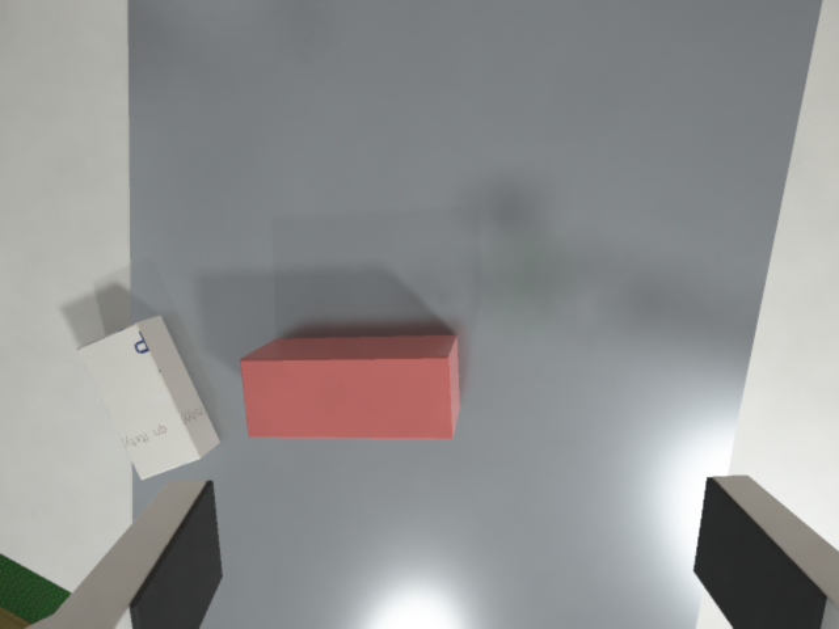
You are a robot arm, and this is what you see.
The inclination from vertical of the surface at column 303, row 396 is 90°.
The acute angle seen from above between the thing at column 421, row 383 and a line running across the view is 3°.
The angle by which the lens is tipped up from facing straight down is 13°.
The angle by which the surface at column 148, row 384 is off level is 0°.
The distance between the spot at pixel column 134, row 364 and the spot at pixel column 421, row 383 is 5.5 inches.
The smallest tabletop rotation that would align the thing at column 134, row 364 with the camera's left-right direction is 67°.
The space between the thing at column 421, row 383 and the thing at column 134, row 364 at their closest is 1.5 inches.
